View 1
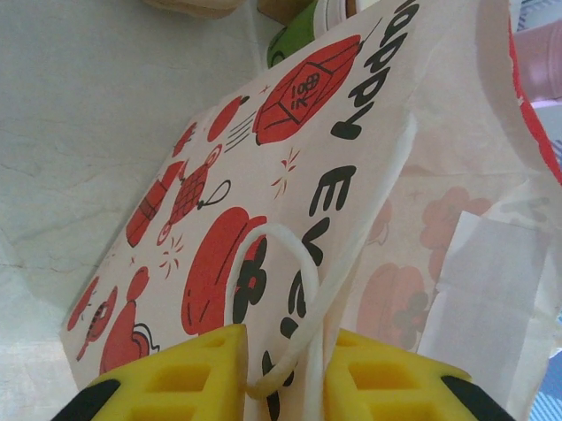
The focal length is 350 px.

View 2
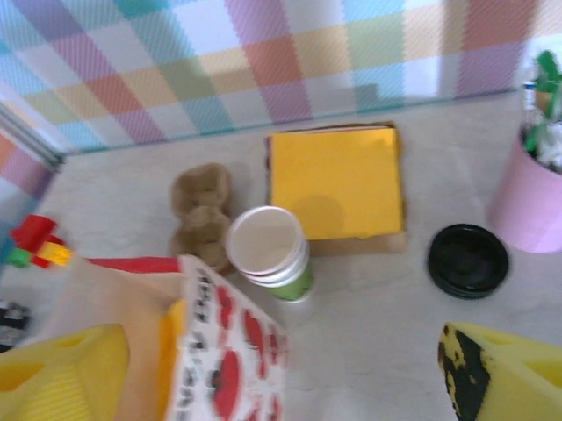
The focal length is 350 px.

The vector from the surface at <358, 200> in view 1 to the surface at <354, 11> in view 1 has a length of eight inches.
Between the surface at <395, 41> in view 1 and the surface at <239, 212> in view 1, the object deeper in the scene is the surface at <239, 212> in view 1.
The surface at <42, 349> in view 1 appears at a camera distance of ten inches.
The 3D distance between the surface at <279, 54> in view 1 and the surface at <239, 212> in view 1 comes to nine inches.
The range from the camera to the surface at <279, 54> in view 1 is twelve inches.
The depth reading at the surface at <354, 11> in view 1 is nine inches.
